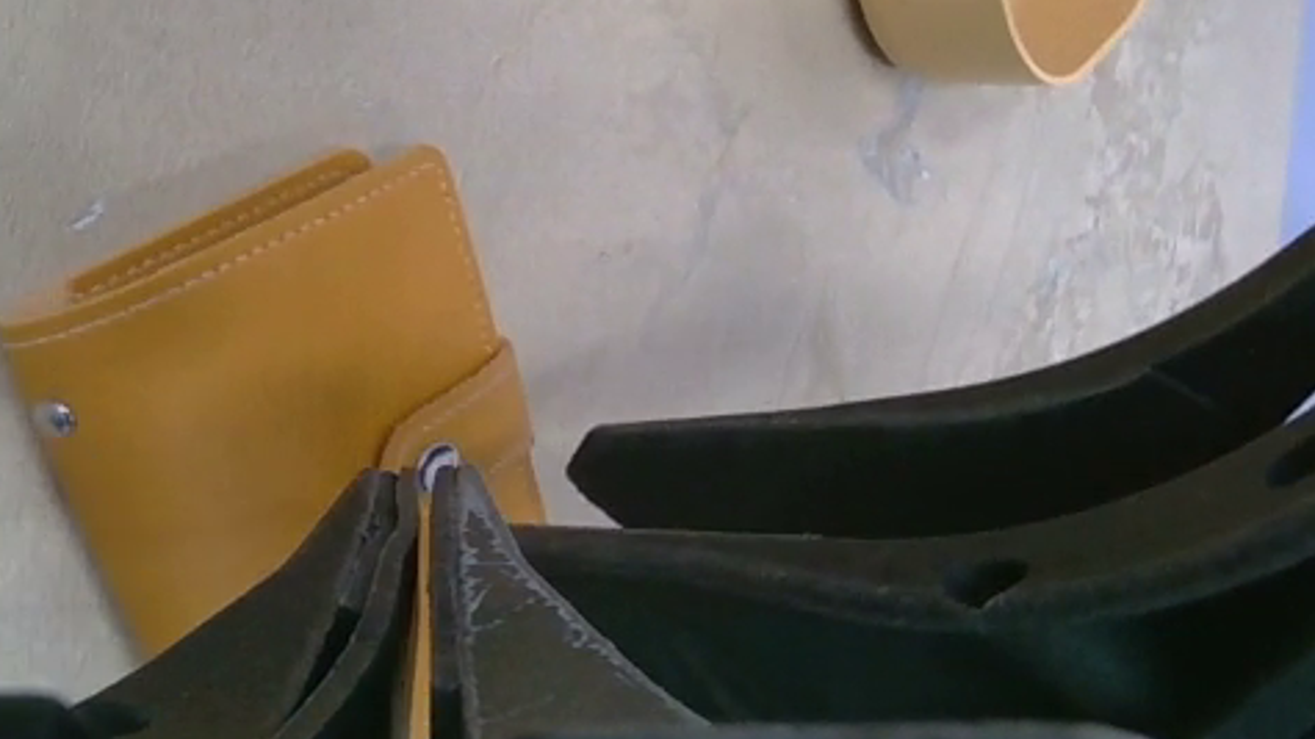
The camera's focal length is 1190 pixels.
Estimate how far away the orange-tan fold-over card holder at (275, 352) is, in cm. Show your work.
Real size ≈ 8.0 cm
Edge pixels: (51, 471), (492, 316)
Size in the image = √((492 − 51)² + (471 − 316)²) = 467 px
Depth = focal length × real size / size in the image = 1190 × 8.0 / 467 = 20.4 cm
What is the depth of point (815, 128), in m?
0.308
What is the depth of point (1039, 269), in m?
0.403
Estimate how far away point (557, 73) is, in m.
0.247
